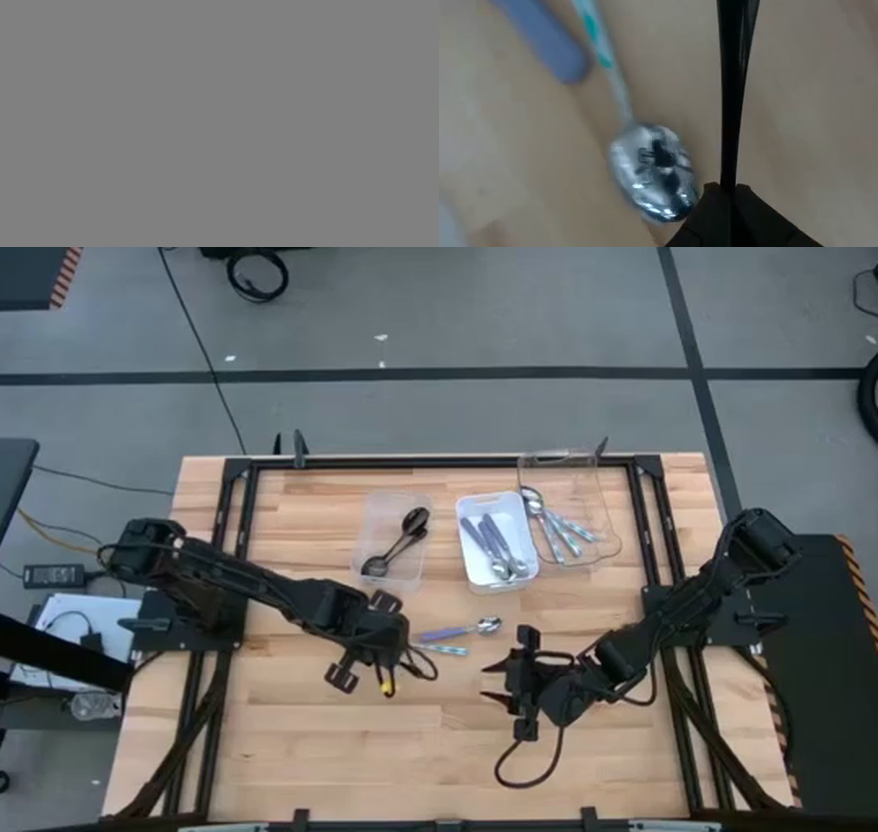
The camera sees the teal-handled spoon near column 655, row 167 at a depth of 6.1 inches.
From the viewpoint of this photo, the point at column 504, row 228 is 7.1 inches away.
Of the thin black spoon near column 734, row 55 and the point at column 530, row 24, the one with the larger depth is the point at column 530, row 24.
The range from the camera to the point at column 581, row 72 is 6.4 inches.
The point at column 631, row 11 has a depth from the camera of 6.3 inches.
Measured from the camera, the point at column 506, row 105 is 6.9 inches away.
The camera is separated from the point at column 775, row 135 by 5.8 inches.
